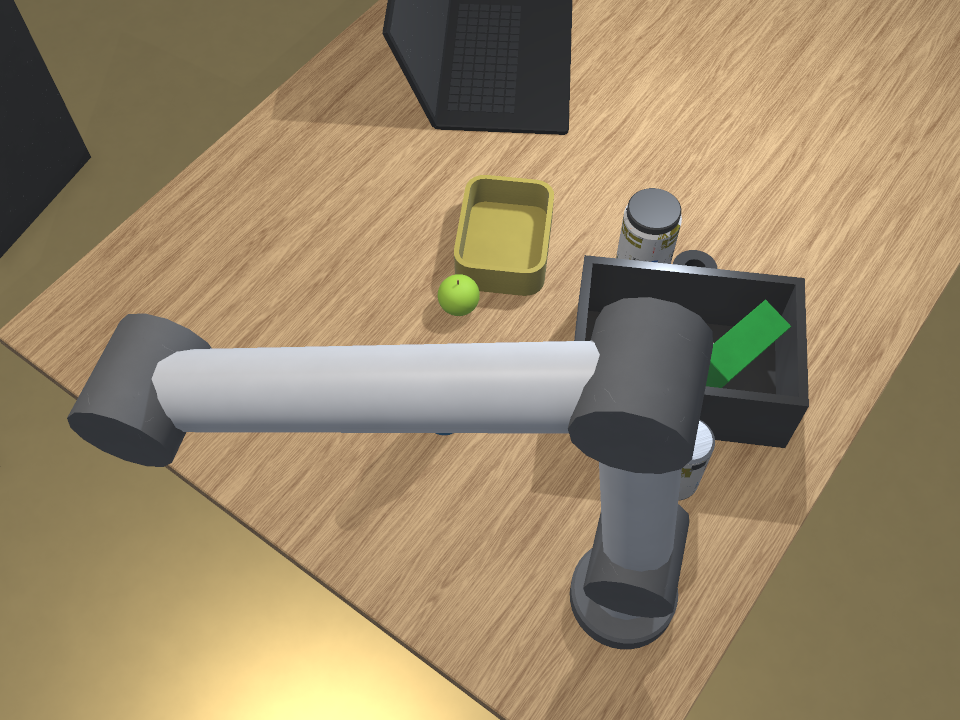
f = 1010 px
The vector from the jar at (650,227) to the laptop at (486,62) has a length of 0.54 metres.
The Euclidean distance from the block at (744,343) to the surface at (729,385) measures 0.11 metres.
The z-distance from the camera to the surface at (302,356) is 0.89 metres.
The distance from the camera to the jar at (650,227) is 1.39 metres.
